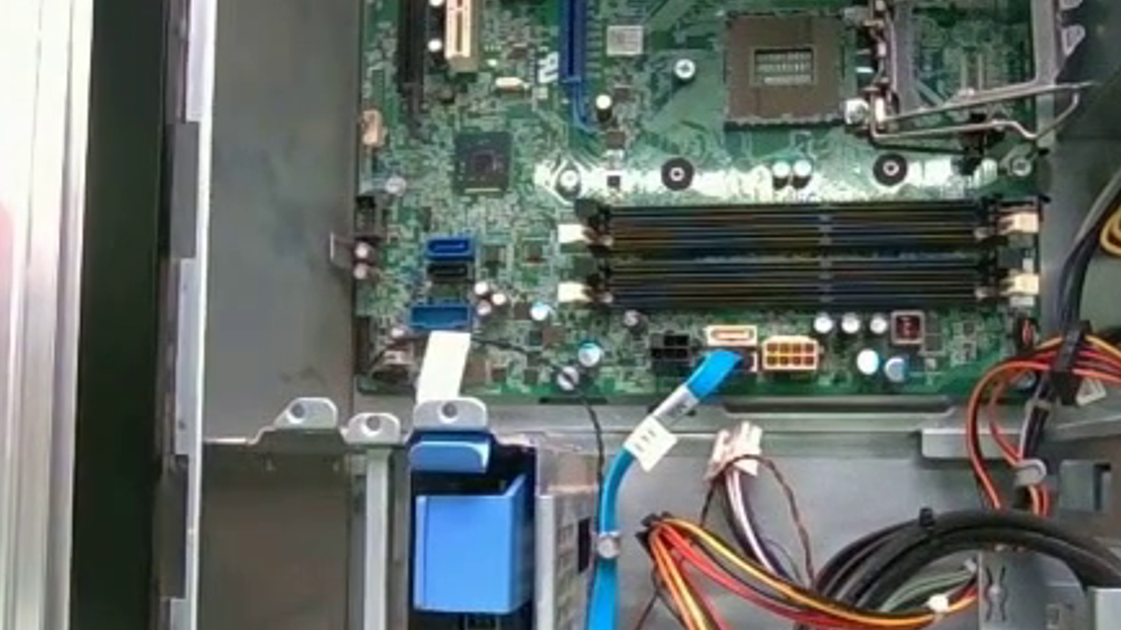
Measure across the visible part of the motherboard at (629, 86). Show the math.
Actual size ≈ 24.6 cm
Endpoints: (365, 86), (1055, 86)
Apparent size = 1055 − 365 = 690 px
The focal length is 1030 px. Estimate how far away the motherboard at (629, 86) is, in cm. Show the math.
Depth = focal length × actual size / apparent size = 1030 × 24.6 / 690 = 36.7 cm
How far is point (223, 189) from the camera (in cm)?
29.7
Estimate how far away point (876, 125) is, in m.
0.36
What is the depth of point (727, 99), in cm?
37.0
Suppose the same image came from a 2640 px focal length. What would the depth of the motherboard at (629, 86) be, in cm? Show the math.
Depth = focal length × actual size / apparent size = 2640 × 24.6 / 690 = 94.1 cm
